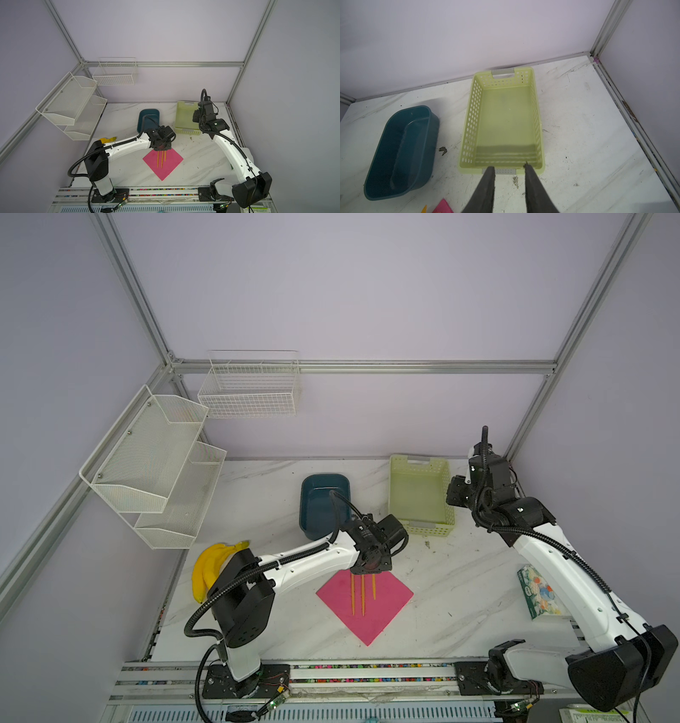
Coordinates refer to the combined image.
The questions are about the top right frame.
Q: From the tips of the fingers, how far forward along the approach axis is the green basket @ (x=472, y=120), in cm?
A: About 25.4 cm.
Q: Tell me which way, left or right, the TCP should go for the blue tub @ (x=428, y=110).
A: Left.
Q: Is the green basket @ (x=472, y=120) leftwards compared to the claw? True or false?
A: True
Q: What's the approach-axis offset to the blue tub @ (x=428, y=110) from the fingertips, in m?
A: That'd be 0.302 m.
